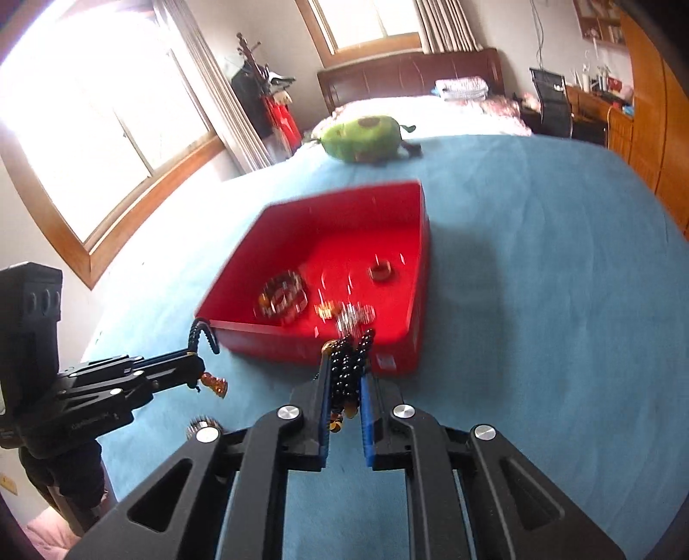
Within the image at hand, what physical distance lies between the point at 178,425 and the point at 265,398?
0.147m

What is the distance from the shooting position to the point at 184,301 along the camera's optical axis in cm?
44.1

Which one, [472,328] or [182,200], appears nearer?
[472,328]

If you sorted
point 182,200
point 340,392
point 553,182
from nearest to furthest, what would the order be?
point 340,392 → point 553,182 → point 182,200

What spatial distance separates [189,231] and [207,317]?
1.728 ft

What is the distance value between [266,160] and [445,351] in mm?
2297

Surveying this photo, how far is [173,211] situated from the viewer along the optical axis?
1427 millimetres

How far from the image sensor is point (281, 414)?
0.245 feet

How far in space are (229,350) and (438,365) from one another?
0.851 feet

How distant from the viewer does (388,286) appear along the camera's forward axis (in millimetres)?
309

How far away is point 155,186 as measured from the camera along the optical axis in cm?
127.8

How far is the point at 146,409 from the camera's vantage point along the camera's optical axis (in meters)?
0.302

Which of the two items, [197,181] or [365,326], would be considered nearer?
[365,326]

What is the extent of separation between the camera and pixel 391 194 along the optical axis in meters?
0.339

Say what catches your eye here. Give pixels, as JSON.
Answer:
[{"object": "black bead bracelet", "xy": [351, 366]}]

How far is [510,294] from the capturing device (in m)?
0.245

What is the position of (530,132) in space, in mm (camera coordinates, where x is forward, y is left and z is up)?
(1131, -1187, 1024)

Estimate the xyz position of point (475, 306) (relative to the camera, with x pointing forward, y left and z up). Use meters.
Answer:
(0.253, -0.137, -0.013)
